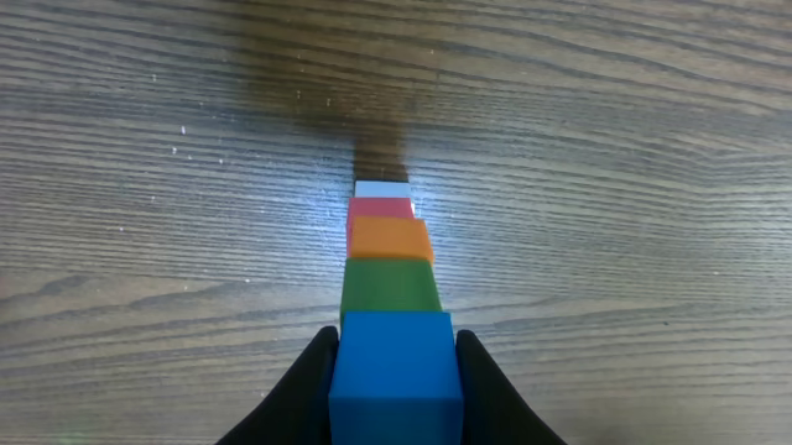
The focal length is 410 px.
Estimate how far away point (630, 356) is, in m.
0.254
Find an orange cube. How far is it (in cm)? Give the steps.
Position in the image: (386, 236)
Opposite edges: (351, 236), (429, 241)
Apparent size = √((429 - 351)² + (241 - 236)²) = 78 px
Physical size ≈ 2.4 cm
Depth = focal length · physical size / apparent size = 410 · 2.4 / 78 = 12.6 cm
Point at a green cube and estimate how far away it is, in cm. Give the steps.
Position in the image: (389, 284)
Opposite edges: (343, 291), (434, 279)
Apparent size = √((434 - 343)² + (291 - 279)²) = 92 px
Physical size ≈ 2.5 cm
Depth = focal length · physical size / apparent size = 410 · 2.5 / 92 = 11.1 cm
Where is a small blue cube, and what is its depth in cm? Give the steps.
Position in the image: (394, 388)
Opposite edges: (333, 378), (459, 378)
Apparent size = 459 - 333 = 126 px
Physical size ≈ 2.5 cm
Depth = focal length · physical size / apparent size = 410 · 2.5 / 126 = 8.1 cm
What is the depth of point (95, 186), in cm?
18.9
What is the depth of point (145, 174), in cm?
18.8
